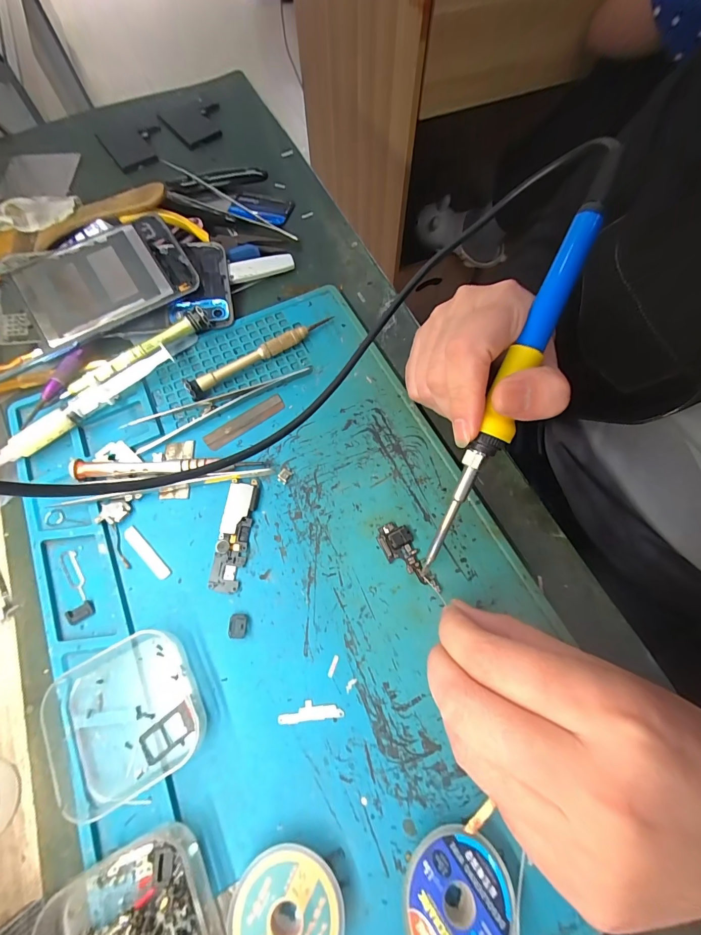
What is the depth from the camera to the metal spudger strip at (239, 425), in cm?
24.4
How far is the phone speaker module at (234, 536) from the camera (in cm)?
21.6
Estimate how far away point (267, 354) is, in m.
0.252
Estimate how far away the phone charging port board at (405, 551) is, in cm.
20.9
